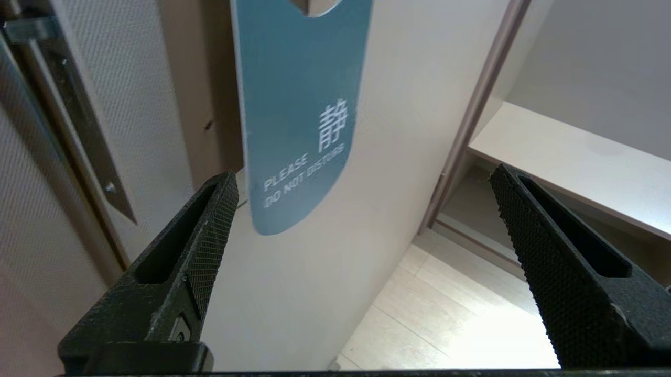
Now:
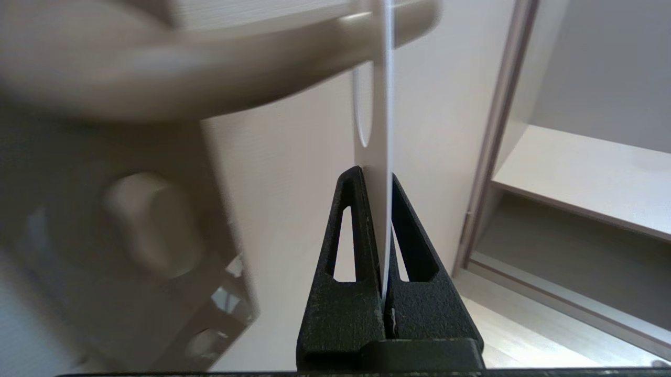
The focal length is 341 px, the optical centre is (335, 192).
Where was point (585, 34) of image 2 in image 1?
[569, 21]
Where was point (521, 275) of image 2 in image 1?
[478, 237]
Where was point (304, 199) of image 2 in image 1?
hidden
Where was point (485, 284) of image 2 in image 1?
[445, 243]
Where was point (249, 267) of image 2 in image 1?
hidden
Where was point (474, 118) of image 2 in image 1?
[466, 81]
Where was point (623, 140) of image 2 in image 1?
[583, 126]
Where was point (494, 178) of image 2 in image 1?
[470, 144]
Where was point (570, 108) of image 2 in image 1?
[543, 90]
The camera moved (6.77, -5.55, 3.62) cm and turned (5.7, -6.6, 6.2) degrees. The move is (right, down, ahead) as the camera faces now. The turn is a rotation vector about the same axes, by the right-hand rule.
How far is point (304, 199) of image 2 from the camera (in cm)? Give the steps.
Match in image 1: hidden, so can't triangulate
Depth by eye ≈ 30.0 cm
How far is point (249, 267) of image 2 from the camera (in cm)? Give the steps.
Match in image 1: hidden, so can't triangulate
Depth by eye ≈ 26.6 cm
